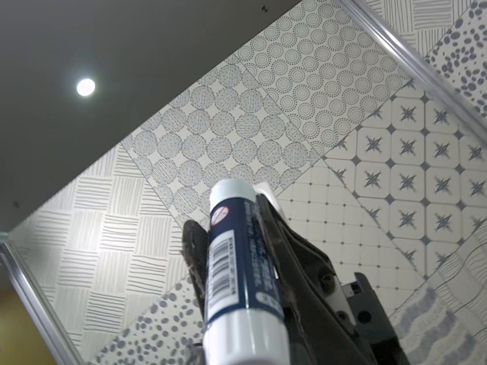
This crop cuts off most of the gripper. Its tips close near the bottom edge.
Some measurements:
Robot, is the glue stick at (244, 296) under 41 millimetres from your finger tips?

yes

